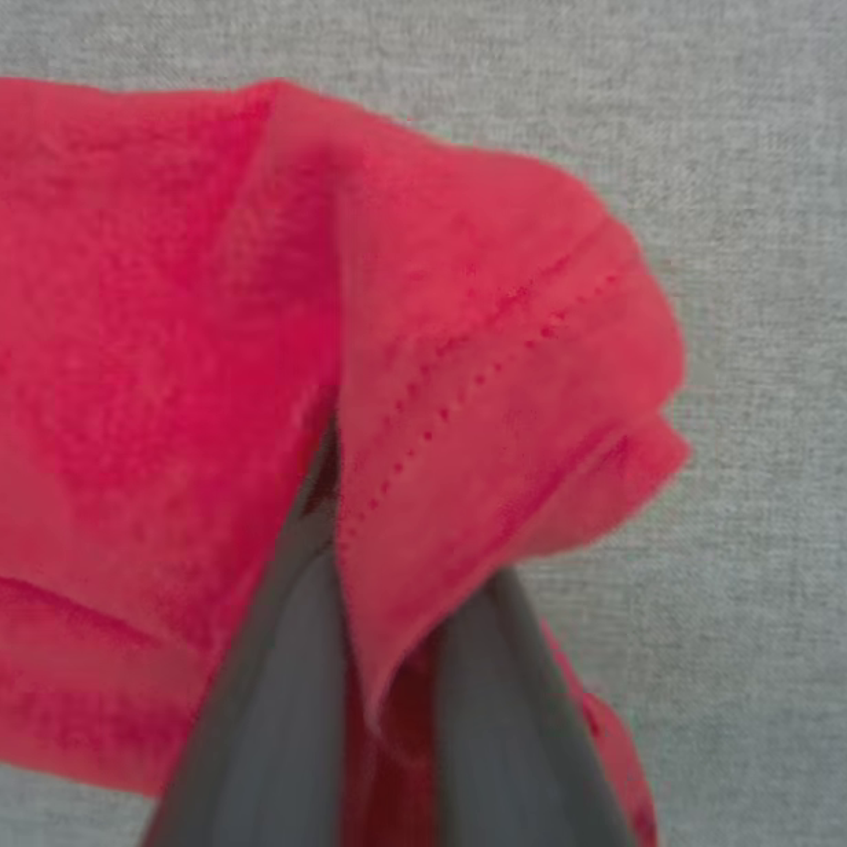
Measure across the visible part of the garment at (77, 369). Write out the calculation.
True span ≈ 13.4 cm
Edge pixels: (56, 771), (92, 89)
Span in the image = √((92 − 56)² + (771 − 89)²) = 683 px
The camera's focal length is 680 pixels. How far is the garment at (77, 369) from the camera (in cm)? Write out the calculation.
Depth = focal length × true span / span in the image = 680 × 13.4 / 683 = 13.3 cm
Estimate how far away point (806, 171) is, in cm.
12.5
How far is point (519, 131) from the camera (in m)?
0.127
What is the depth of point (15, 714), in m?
0.133
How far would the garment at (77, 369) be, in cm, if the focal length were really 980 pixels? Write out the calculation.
Depth = focal length × true span / span in the image = 980 × 13.4 / 683 = 19.2 cm
